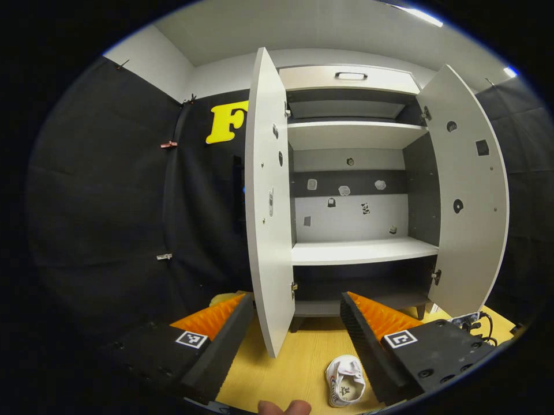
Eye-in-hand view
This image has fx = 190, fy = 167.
Between pixel (146, 227) and pixel (309, 246), the one that lies farther from the camera is pixel (146, 227).
The actual distance between pixel (243, 285) and pixel (239, 201) is close to 54.7 centimeters.
In the real scene, pixel (396, 197) and pixel (309, 246) are separated by 44.5 centimeters, point to point.
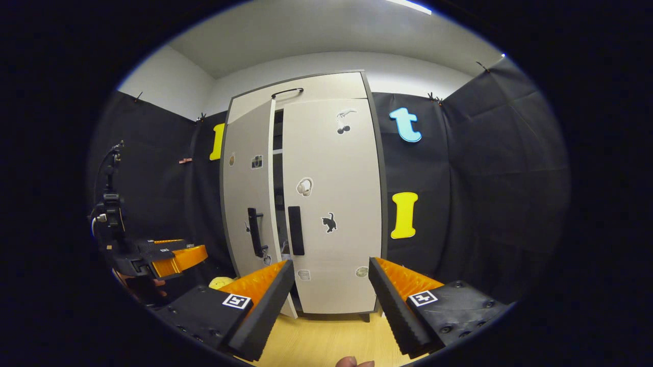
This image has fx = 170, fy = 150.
Between pixel (428, 189) and pixel (306, 75), the one that lies farther from the camera is pixel (428, 189).
The actual distance between pixel (428, 189) and pixel (302, 242) is close to 86.9 centimeters.
In the real scene, pixel (306, 75) and pixel (306, 309) are separated by 97.9 centimeters, point to point.
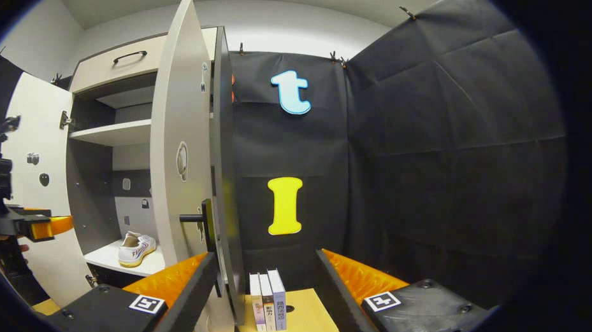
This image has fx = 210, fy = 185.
Between pixel (238, 123) and pixel (232, 280), the one that lies farther from the camera is pixel (238, 123).
The actual distance between pixel (232, 280) and pixel (167, 156) is close to 41.7 centimeters.
In the real scene, pixel (240, 201) and pixel (238, 123) are separated by 42.2 centimeters, point to point.
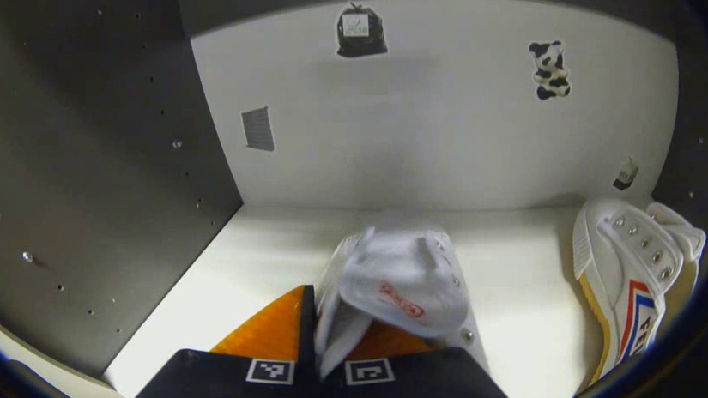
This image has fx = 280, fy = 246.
Between the pale shelf at (251, 251) and pixel (426, 37), the one that lies farther from the camera is the pale shelf at (251, 251).
The actual distance between the pale shelf at (251, 251) and pixel (416, 352) is close to 18.0 centimeters.
In the real scene, pixel (547, 237) and pixel (156, 214) are separated by 31.9 centimeters, point to point.
